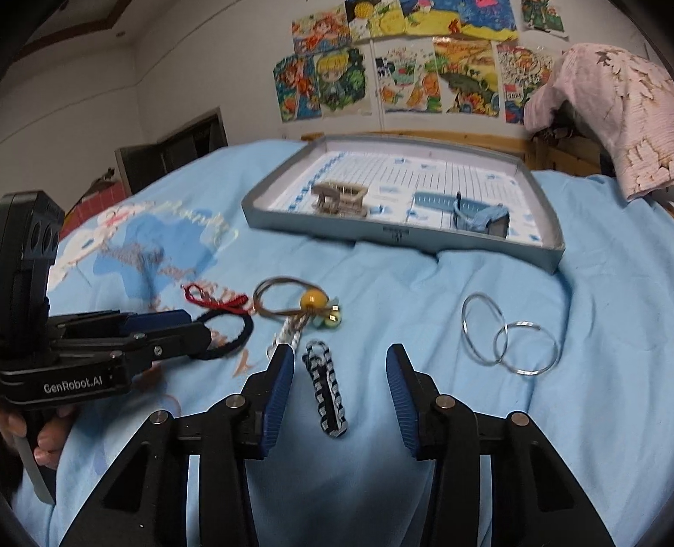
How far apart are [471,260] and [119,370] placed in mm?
243

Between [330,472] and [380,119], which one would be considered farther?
[380,119]

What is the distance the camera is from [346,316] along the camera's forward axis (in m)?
0.174

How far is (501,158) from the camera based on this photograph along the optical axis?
1.106 ft

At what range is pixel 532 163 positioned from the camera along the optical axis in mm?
793

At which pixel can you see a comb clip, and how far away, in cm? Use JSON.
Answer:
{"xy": [342, 199], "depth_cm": 26.6}

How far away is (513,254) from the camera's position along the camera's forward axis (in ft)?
0.618

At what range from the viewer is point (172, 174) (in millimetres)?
502

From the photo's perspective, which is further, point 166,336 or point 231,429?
point 166,336

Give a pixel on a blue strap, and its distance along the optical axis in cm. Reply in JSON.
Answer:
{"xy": [479, 215], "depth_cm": 20.5}

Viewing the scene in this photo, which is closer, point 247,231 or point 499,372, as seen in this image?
point 499,372

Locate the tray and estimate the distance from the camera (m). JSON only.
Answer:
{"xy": [545, 208], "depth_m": 0.229}

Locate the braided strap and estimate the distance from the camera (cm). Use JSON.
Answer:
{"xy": [327, 387], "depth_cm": 12.4}

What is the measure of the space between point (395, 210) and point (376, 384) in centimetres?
20.9

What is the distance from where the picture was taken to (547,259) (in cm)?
17.6

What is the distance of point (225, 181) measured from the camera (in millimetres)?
372

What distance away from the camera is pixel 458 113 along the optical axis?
878mm

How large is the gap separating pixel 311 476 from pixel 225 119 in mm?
1800

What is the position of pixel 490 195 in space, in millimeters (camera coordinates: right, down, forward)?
(201, -105, 294)

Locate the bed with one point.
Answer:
[593, 423]

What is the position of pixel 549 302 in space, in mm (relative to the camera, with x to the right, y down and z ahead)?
(158, 20, 149)

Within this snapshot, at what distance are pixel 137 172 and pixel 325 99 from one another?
51.41 inches
